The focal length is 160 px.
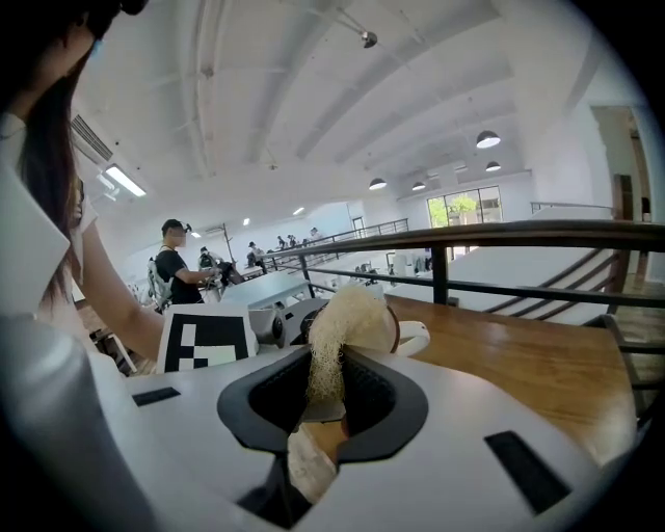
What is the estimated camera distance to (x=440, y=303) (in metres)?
0.59

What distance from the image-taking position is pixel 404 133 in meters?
3.09

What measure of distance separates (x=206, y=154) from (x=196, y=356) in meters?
4.13

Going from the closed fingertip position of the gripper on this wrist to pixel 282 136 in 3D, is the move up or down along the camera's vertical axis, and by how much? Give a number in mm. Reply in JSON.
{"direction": "up", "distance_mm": 2937}

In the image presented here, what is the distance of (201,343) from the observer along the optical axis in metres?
0.08

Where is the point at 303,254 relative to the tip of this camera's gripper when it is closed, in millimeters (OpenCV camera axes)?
(-251, -192, 1481)

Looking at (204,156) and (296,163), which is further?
(296,163)

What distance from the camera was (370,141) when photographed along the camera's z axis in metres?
3.44

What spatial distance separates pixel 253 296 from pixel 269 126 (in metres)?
3.23

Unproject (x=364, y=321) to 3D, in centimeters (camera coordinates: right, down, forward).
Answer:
(2.4, 3.7, 10.3)

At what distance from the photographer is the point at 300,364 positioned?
83mm

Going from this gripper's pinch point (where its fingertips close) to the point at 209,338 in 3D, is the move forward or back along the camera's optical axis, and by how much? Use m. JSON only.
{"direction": "back", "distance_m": 0.020}

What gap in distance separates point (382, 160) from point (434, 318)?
5.35m

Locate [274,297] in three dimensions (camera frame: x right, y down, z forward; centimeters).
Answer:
(-42.0, 23.3, 116.9)

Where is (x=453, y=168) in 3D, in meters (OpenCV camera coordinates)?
(4.041, -3.212, 3.810)

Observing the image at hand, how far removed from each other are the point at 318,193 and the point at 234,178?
231.0 centimetres

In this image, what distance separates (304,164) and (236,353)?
4.81 metres

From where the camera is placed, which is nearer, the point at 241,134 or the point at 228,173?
the point at 241,134

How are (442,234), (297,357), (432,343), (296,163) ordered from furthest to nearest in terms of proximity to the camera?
(296,163) → (442,234) → (432,343) → (297,357)

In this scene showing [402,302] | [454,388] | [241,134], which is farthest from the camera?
[241,134]

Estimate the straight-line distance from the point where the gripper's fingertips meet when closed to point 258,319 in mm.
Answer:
51

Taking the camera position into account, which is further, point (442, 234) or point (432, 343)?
point (442, 234)

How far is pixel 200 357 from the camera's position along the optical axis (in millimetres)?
77

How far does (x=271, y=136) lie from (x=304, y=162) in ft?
4.26

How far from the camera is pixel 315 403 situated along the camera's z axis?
86mm

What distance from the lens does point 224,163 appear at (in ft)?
9.45

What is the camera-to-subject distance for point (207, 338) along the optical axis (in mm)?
86
